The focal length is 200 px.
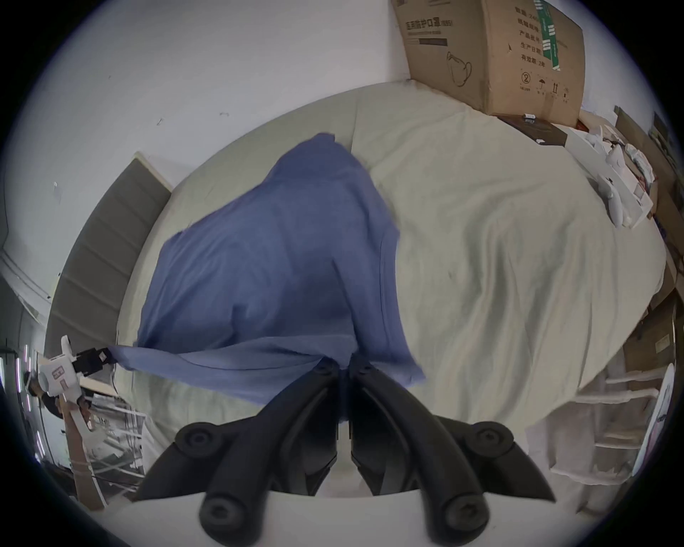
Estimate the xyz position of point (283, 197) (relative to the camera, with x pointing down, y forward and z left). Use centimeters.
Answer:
(-14.0, 34.3, 10.7)

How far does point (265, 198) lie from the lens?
36.0cm

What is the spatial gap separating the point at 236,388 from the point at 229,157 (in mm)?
847

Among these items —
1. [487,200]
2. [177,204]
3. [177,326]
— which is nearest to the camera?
[487,200]

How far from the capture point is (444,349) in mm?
172

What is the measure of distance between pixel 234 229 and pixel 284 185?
13.0 centimetres

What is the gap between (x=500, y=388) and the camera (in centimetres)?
13.6

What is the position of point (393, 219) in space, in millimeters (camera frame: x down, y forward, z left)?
(-74, 263, -70)

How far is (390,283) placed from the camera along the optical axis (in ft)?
0.710

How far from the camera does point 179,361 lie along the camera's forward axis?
209mm

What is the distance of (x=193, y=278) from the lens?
339 mm

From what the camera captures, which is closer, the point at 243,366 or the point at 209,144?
the point at 243,366

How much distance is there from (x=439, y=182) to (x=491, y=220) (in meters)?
0.101

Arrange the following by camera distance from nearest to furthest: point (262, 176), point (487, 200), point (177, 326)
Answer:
point (487, 200) → point (177, 326) → point (262, 176)

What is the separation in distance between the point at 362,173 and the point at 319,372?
29.9 cm

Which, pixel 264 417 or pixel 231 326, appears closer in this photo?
pixel 264 417

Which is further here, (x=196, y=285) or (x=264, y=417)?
(x=196, y=285)

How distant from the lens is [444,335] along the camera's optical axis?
17.9 centimetres

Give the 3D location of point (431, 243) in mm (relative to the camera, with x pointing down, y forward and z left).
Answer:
(-37, 230, -109)

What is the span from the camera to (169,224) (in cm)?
58.3

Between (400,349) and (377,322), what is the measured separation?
3.6 cm

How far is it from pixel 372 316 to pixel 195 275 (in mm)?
357

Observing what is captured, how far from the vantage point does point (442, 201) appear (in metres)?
0.253
